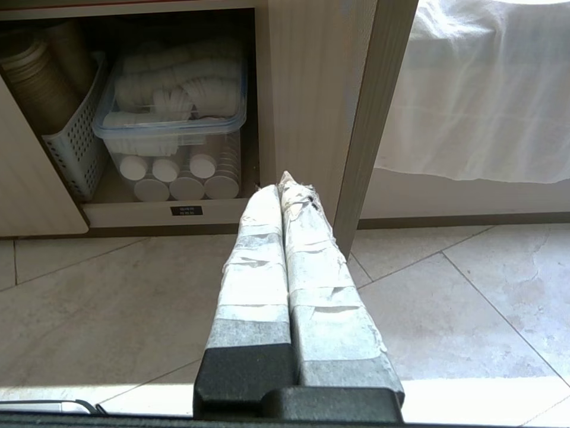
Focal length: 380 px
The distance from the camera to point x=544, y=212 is 37.1 inches.
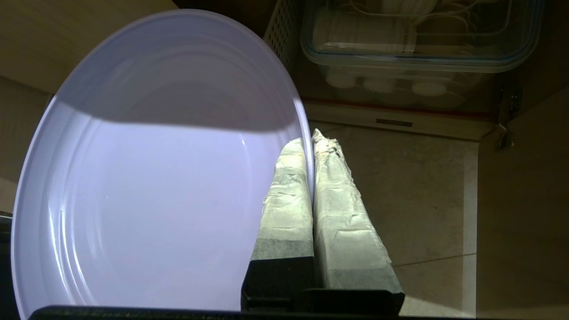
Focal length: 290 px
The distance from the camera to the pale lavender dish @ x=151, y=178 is 7.2 inches.
